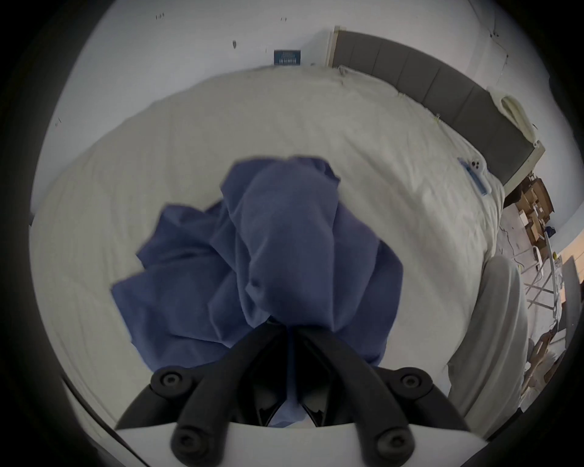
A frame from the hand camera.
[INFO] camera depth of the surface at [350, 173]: 250mm
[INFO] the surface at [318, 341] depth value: 72mm
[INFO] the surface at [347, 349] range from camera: 63mm
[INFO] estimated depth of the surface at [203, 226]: 168mm
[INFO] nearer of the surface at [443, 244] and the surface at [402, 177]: the surface at [443, 244]
